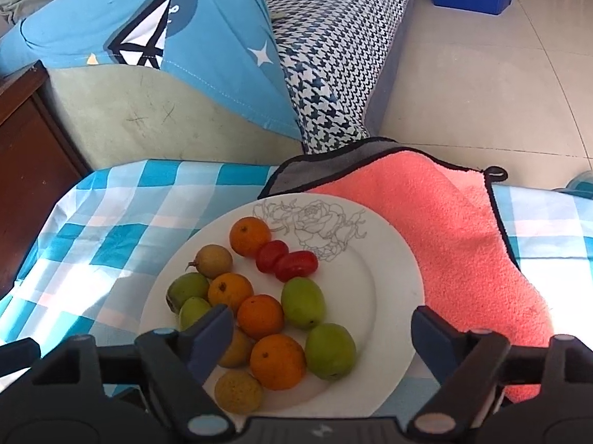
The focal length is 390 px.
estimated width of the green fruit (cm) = 2.9
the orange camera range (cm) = 20.3
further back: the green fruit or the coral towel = coral towel
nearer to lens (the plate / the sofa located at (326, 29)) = plate
